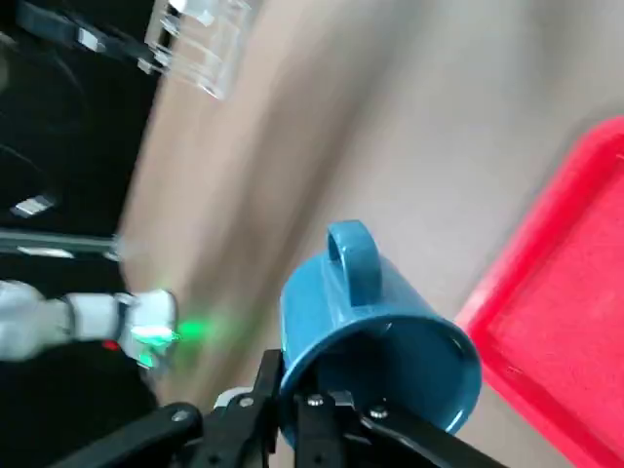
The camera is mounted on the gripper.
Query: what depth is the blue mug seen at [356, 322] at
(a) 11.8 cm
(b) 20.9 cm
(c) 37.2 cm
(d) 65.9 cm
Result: a
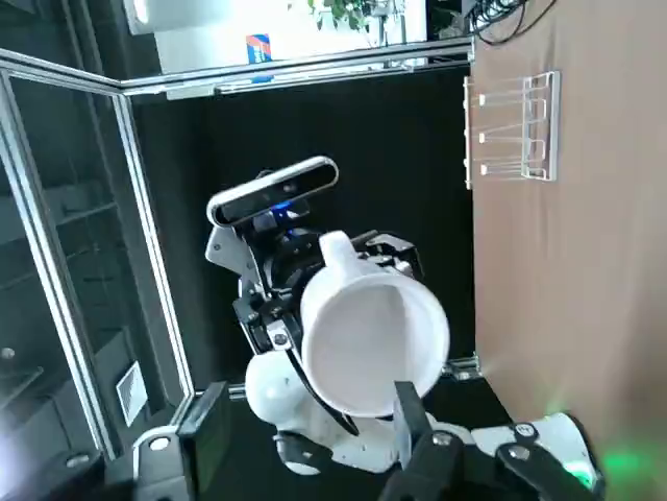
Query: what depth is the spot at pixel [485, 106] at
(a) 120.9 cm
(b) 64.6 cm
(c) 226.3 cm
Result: a
